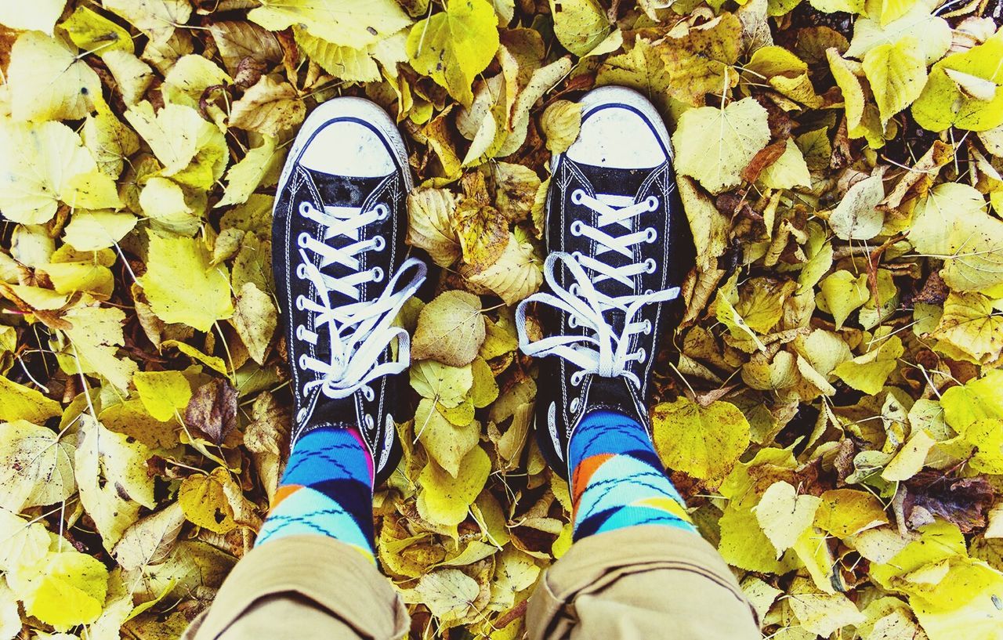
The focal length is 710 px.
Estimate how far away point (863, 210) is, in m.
0.503
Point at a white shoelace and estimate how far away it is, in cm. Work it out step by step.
Pixel: (356, 317)
Edges: (344, 207), (366, 397)
Size in the image = sqrt((366 - 344)^2 + (397 - 207)^2) = 191 px
Actual size ≈ 14.3 cm
Depth = focal length * actual size / size in the image = 710 * 14.3 / 191 = 53.2 cm
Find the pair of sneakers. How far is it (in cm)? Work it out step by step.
Pixel: (382, 277)
Edges: (279, 286), (673, 253)
Size in the image = sqrt((673 - 279)^2 + (286 - 253)^2) = 395 px
Actual size ≈ 29.6 cm
Depth = focal length * actual size / size in the image = 710 * 29.6 / 395 = 53.2 cm
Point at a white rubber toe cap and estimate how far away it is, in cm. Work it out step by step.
Pixel: (350, 140)
Edges: (296, 136), (403, 146)
Size in the image = sqrt((403 - 296)^2 + (146 - 136)^2) = 107 px
Actual size ≈ 7.8 cm
Depth = focal length * actual size / size in the image = 710 * 7.8 / 107 = 51.8 cm
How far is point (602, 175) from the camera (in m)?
0.535
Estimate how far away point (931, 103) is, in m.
0.491
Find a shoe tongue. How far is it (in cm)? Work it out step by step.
Pixel: (627, 195)
Edges: (615, 168), (615, 321)
Size in the image = 321 - 168 = 153 px
Actual size ≈ 11.5 cm
Depth = focal length * actual size / size in the image = 710 * 11.5 / 153 = 53.4 cm
